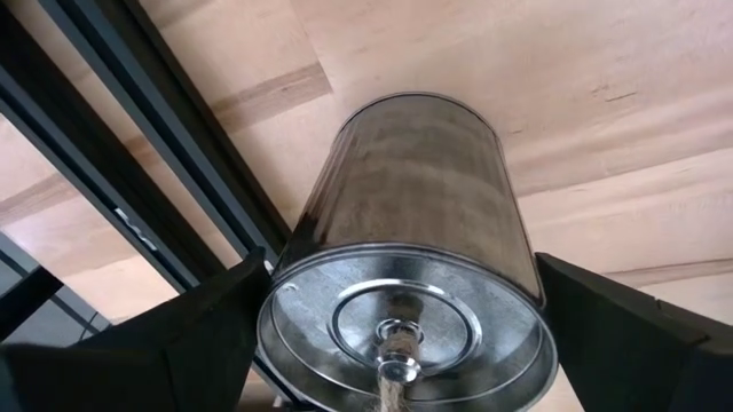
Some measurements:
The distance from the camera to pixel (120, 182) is 6.8 in.
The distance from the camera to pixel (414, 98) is 5.5 in.
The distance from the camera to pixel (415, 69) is 5.4 in.
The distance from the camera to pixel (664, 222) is 6.3 in.
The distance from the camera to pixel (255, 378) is 10.6 in.
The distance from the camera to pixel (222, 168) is 6.2 in.
